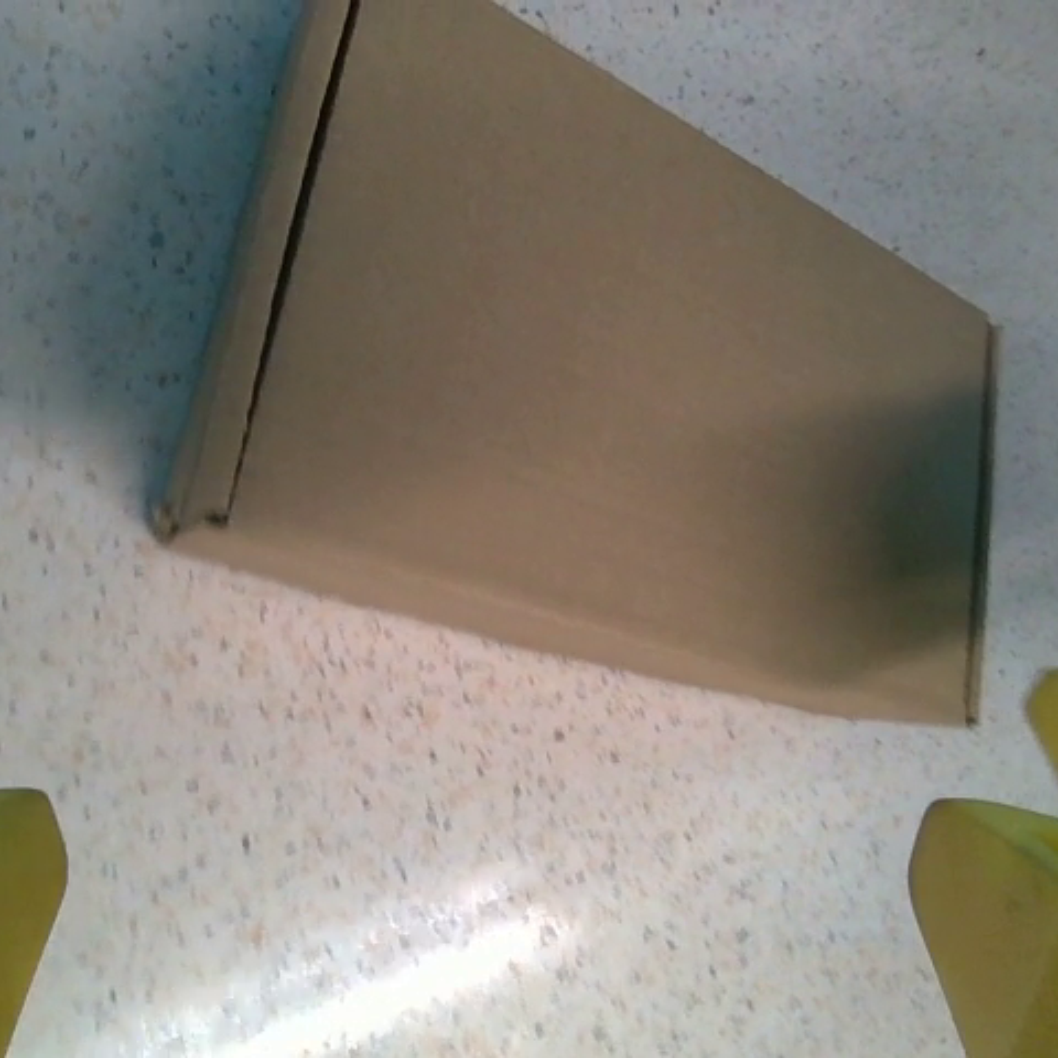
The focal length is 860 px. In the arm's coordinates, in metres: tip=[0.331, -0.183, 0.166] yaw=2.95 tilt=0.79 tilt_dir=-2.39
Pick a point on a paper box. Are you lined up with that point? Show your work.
Paper box: pixel (627, 397)
Going straight down, the gripper lands at: (188, 729)
Offset right in the image ≈ 0.104 m
Offset up in the image ≈ 0.090 m
Image right, in the arm's axes = (cos(yaw), sin(yaw)) = (cos(2.95), sin(2.95)) = (-0.982, 0.190)
Image up, in the arm's axes = (-sin(yaw), cos(yaw)) = (-0.190, -0.982)
Move = offset right * image right + offset up * image up = 0.104 * (-0.982, 0.190) + 0.090 * (-0.190, -0.982) = (-0.119, -0.069) m
Target = tip + move = (0.331, -0.183) + (-0.119, -0.069) = (0.212, -0.252) m
Length of the move = sqrt((-0.119)^2 + (-0.069)^2) = 0.138 m
Lined up (within 0.02 m)? 0.138 >= 0.02, so no
